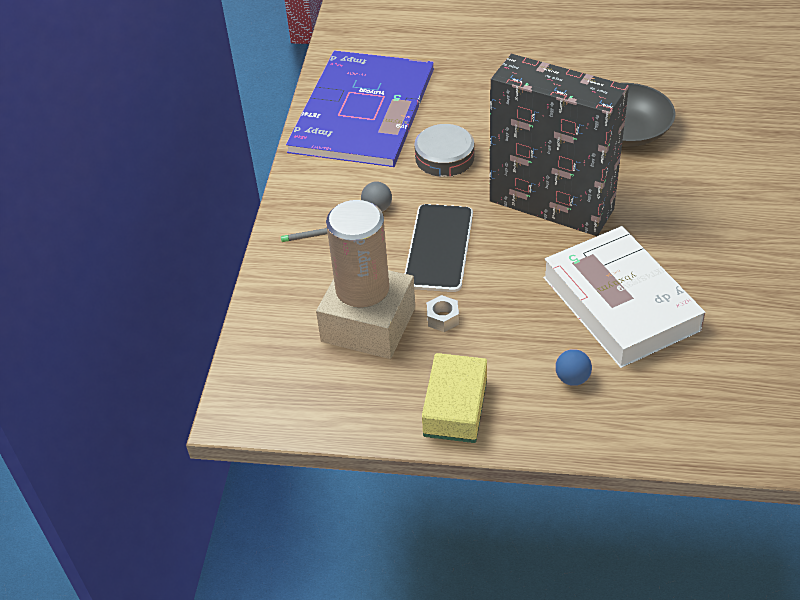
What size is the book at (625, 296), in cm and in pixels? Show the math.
Physical size ≈ 17.6 cm
Endpoints: (580, 244), (667, 345)
Apparent size = √((667 − 580)² + (345 − 244)²) = 133 px
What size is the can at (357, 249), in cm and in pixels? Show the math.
Physical size ≈ 13.2 cm
Endpoints: (353, 200), (362, 307)
Apparent size = √((362 − 353)² + (307 − 200)²) = 107 px
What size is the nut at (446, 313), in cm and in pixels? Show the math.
Physical size ≈ 3.8 cm
Endpoints: (427, 313), (458, 313)
Apparent size = 458 − 427 = 31 px
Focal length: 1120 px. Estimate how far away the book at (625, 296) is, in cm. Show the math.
Distance = focal length × physical size ÷ apparent size = 1120 × 17.6 ÷ 133 = 148.2 cm
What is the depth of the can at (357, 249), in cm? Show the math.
Distance = focal length × physical size ÷ apparent size = 1120 × 13.2 ÷ 107 = 138.2 cm
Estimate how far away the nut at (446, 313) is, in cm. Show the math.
Distance = focal length × physical size ÷ apparent size = 1120 × 3.8 ÷ 31 = 137.3 cm
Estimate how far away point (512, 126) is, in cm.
143.4
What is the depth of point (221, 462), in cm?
224.1
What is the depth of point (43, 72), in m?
1.357
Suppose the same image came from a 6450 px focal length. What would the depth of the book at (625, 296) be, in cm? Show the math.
Distance = focal length × physical size ÷ apparent size = 6450 × 17.6 ÷ 133 = 853.5 cm
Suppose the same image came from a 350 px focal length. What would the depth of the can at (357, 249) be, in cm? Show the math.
Distance = focal length × physical size ÷ apparent size = 350 × 13.2 ÷ 107 = 43.2 cm
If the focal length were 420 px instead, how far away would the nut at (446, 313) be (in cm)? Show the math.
Distance = focal length × physical size ÷ apparent size = 420 × 3.8 ÷ 31 = 51.5 cm
